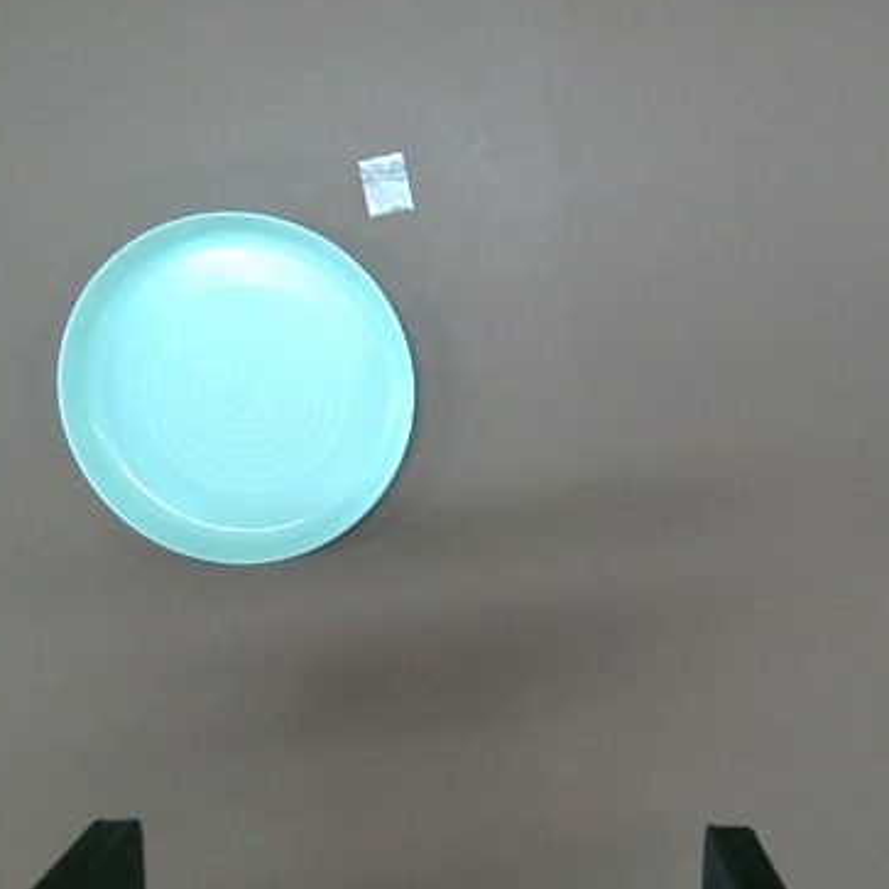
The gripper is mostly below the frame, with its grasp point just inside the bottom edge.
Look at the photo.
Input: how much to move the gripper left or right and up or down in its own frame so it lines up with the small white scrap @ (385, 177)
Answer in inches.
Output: Left: 1.7 inches, up: 7.7 inches.
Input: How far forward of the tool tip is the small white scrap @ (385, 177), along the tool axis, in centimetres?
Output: 35.4 centimetres.
